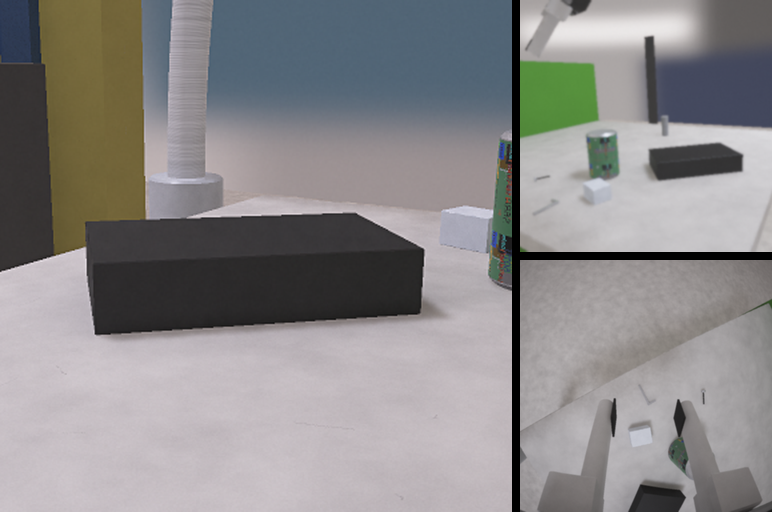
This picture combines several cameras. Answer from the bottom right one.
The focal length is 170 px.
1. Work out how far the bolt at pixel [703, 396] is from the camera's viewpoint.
42.5 cm.
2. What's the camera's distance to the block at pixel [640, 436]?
35.8 cm.
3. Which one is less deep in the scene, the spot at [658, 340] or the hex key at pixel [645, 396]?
The hex key at pixel [645, 396].
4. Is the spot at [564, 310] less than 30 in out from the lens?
No.
